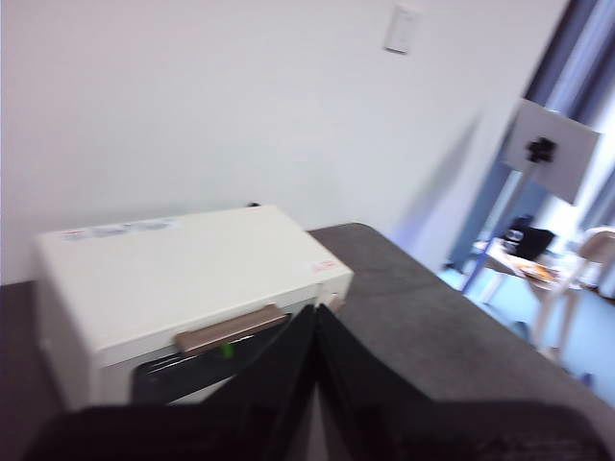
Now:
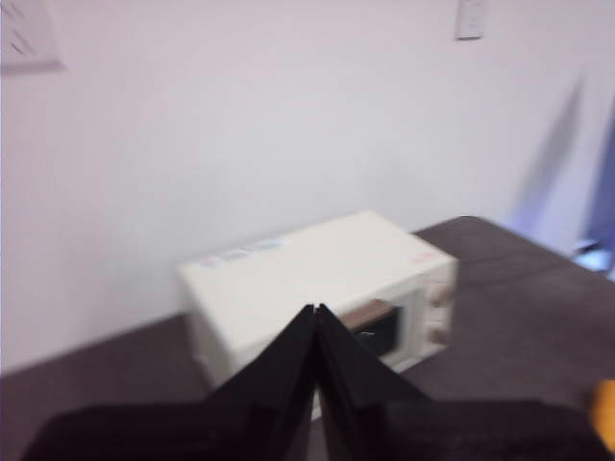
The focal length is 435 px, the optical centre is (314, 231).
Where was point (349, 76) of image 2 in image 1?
[275, 55]
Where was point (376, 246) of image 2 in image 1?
[276, 245]
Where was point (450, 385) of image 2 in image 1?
hidden
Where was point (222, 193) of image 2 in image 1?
[104, 152]
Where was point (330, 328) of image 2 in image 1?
on the gripper
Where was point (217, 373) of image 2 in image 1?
[66, 368]
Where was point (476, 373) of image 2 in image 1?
hidden
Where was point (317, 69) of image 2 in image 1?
[242, 38]
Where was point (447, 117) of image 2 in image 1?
[361, 123]
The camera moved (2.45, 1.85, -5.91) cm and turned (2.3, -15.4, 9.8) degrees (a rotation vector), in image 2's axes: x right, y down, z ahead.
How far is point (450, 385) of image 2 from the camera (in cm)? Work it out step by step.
Match in image 1: hidden, so can't triangulate
Estimated depth ≈ 71.3 cm
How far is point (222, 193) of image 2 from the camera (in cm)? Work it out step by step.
Match in image 1: (104, 152)
Lens distortion: small
Corrected for the turn = (104, 152) rotated by (-2.3, 15.4, -9.8) degrees = (227, 200)
Parallax in y = 200 - 193 = 7 px, too small to triangulate
Estimated depth ≈ 83.7 cm
